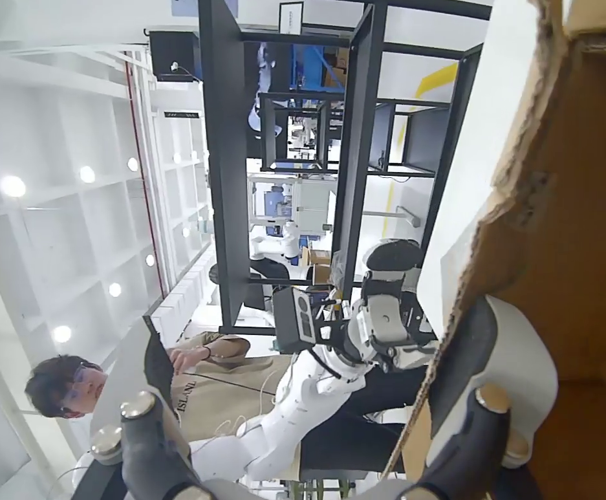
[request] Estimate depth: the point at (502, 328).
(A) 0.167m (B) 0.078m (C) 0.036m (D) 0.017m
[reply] B
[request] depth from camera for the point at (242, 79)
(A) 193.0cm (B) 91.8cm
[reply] B
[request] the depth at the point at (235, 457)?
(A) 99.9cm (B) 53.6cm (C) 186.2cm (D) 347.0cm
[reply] B
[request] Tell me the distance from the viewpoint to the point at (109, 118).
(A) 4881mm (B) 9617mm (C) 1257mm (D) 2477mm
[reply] A
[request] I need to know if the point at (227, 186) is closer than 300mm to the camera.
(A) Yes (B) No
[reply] B
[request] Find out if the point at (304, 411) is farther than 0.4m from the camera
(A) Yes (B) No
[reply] A
